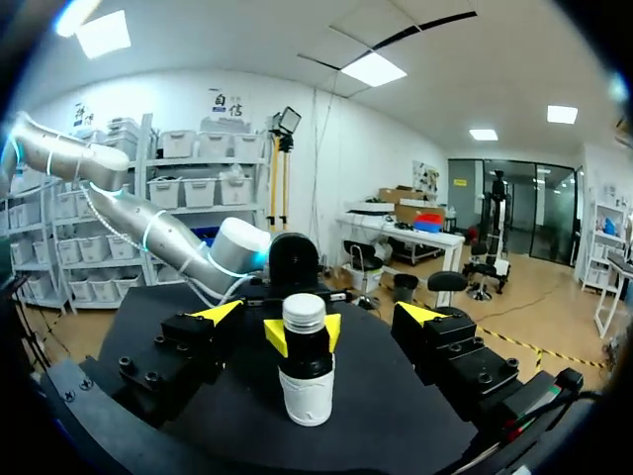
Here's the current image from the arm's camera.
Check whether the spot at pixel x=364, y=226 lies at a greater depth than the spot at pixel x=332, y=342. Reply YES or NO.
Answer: YES
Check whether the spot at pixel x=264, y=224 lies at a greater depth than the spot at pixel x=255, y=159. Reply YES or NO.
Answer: YES
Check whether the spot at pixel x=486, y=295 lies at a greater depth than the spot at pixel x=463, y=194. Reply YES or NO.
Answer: NO
